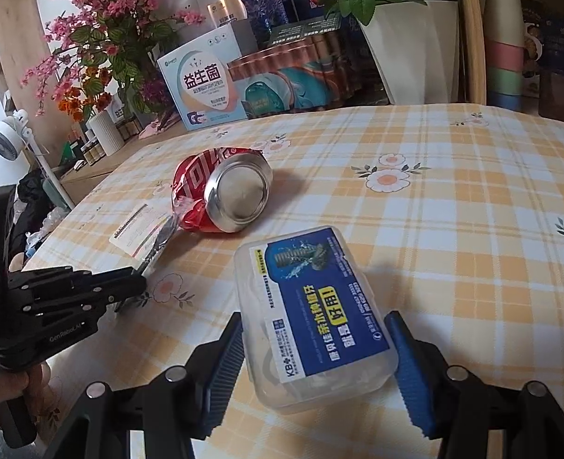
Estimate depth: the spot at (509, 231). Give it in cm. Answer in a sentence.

Its depth is about 15.7 cm.

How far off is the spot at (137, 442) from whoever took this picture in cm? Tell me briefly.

Roughly 12.5 cm.

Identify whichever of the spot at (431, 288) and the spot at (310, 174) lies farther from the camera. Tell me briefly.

Probably the spot at (310, 174).

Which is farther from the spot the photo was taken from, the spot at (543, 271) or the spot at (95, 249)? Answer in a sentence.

The spot at (95, 249) is the more distant one.

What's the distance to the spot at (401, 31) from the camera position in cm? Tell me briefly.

Maybe 31.9 cm.

